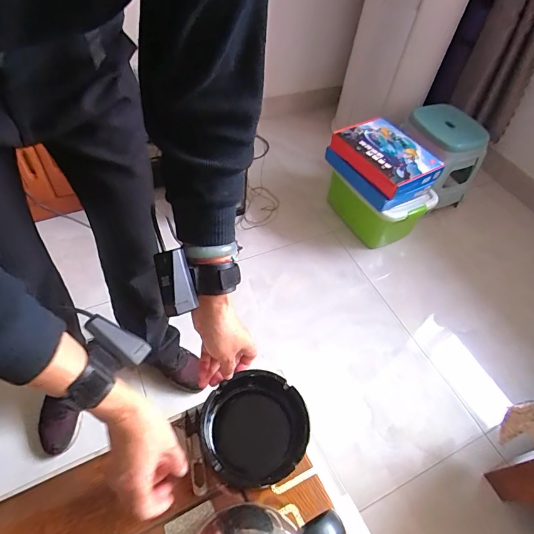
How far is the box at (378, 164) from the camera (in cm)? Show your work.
Endpoints: (337, 130), (420, 194)
Physical size ≈ 36.5 cm
Size in pixels = √((420 − 337)² + (194 − 130)²) = 105 px
Focal length ≈ 370 px
Distance = focal length × physical size ÷ size in pixels = 370 × 36.5 ÷ 105 = 128.6 cm
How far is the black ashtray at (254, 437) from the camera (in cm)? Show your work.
Endpoints: (254, 369), (254, 489)
Physical size ≈ 15.5 cm
Size in pixels = 489 − 369 = 120 px
Distance = focal length × physical size ÷ size in pixels = 370 × 15.5 ÷ 120 = 47.8 cm
